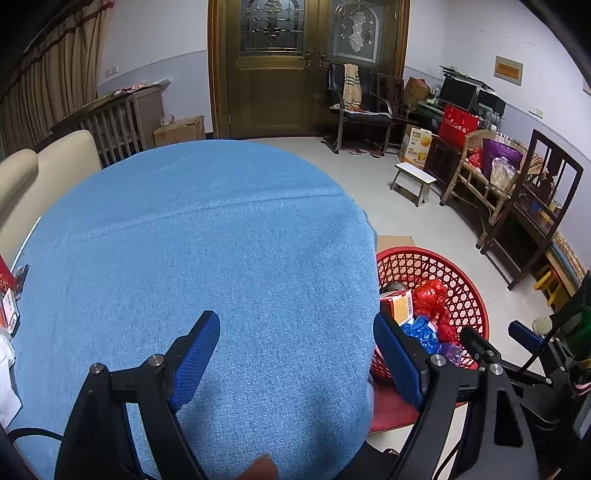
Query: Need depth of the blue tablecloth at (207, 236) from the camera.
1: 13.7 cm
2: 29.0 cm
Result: 2: 29.0 cm
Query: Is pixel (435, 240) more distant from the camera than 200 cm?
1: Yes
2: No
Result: 2: No
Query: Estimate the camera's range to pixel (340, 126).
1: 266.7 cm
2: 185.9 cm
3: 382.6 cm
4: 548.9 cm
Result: 2: 185.9 cm
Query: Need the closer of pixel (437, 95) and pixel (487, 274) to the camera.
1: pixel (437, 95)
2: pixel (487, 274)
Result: 2: pixel (487, 274)
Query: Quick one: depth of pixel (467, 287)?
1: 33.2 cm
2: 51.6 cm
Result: 1: 33.2 cm
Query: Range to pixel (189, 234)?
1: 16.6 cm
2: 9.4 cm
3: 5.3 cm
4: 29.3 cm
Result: 4: 29.3 cm
